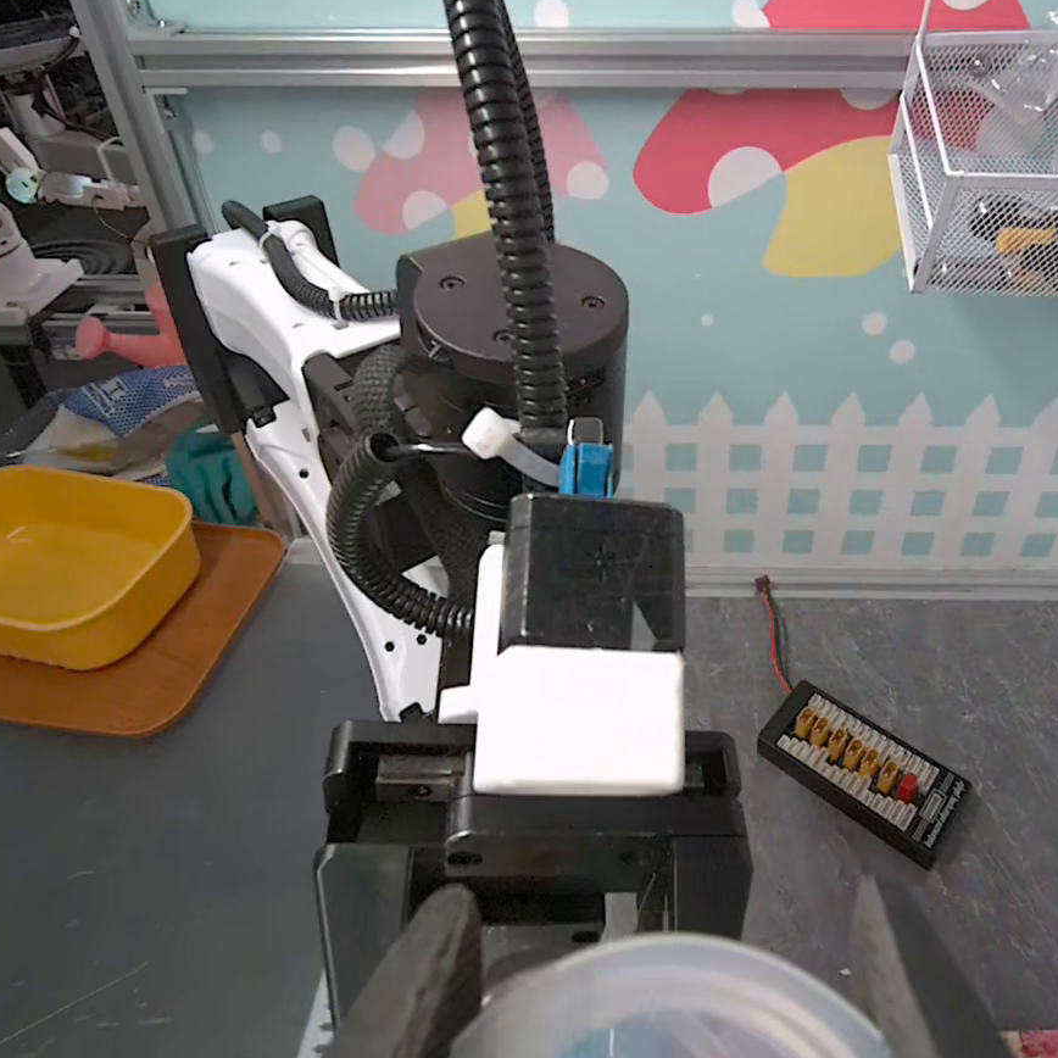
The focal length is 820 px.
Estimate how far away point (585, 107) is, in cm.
59.5
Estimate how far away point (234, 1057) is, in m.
0.479
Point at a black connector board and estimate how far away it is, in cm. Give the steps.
Location: (837, 752)
Opposite edges: (839, 809), (890, 733)
Apparent size = √((890 − 839)² + (809 − 733)²) = 92 px
True size ≈ 6.9 cm
Distance from the camera = focal length × true size ÷ apparent size = 820 × 6.9 ÷ 92 = 61.5 cm
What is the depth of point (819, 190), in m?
0.628
